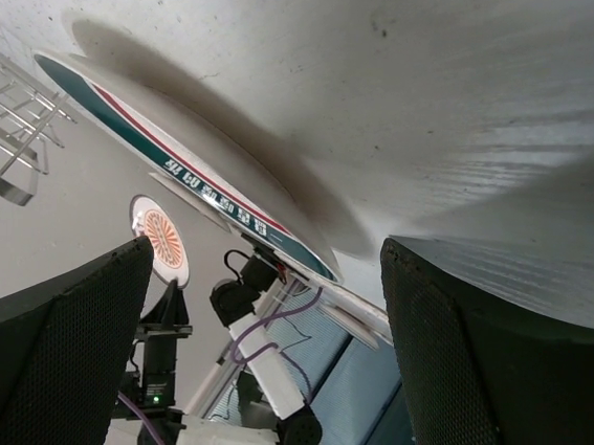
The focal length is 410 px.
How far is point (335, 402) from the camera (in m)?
4.168
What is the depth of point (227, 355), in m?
1.124
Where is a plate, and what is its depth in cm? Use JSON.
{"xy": [200, 147], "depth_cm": 13.4}
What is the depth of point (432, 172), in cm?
8.2
